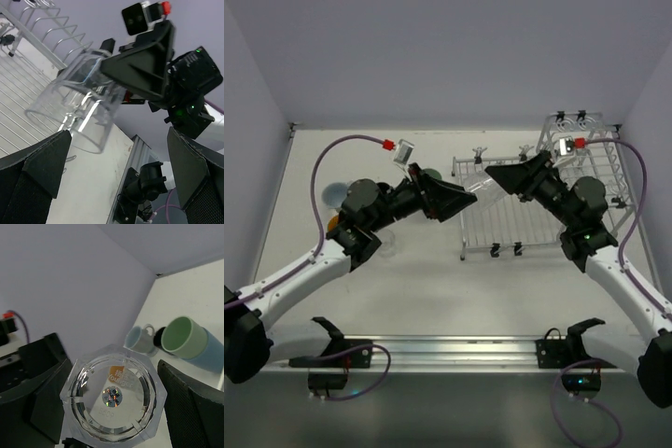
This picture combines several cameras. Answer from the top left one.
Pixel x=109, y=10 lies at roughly 65.1 cm from the camera.
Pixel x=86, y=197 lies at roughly 48.4 cm from the camera.
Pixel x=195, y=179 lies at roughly 9.2 cm from the camera.
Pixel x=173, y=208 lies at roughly 67.3 cm from the camera.
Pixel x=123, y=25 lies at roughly 65.7 cm from the camera.
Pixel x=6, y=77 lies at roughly 54.7 cm from the camera.
